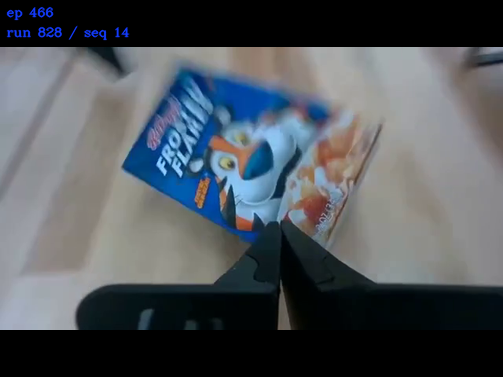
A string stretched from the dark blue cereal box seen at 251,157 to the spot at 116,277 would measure 9.9 centimeters.
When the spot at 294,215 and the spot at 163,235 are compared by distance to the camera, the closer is the spot at 294,215.
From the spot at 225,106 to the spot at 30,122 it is 17.5 centimeters.
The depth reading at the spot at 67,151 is 18.3 centimeters.
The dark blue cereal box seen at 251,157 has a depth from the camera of 12.7 centimeters.
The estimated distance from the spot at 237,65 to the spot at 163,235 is 14.4 centimeters.
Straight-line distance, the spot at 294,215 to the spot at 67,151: 17.2 centimeters.
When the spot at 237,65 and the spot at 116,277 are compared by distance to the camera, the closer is the spot at 116,277.
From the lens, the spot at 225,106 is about 13.8 centimeters away.
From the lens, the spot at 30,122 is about 20.1 centimeters away.
